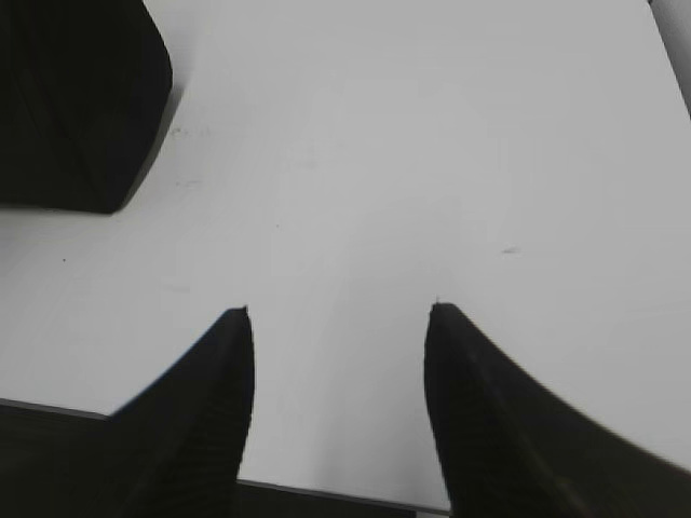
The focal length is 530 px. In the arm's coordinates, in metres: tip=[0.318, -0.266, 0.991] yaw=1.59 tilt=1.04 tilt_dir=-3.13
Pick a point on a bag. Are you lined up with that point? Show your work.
Bag: at (76, 96)
Going straight down, the gripper lands at: (328, 505)
Error right in the image: about -0.161 m
Error up in the image: about 0.220 m
Image right, in the arm's axes = (cos(yaw), sin(yaw)) = (cos(1.59), sin(1.59)) = (-0.019, 1.000)
Image up, in the arm's axes = (-sin(yaw), cos(yaw)) = (-1.000, -0.019)
Move = error right * image right + error up * image up = -0.161 * (-0.019, 1.000) + 0.220 * (-1.000, -0.019) = (-0.217, -0.165) m
Goal = tip + move = (0.318, -0.266) + (-0.217, -0.165) = (0.101, -0.431) m
Length of the move = sqrt((-0.217)^2 + (-0.165)^2) = 0.273 m
Lined up (within 0.02 m)? 0.273 >= 0.02, so no
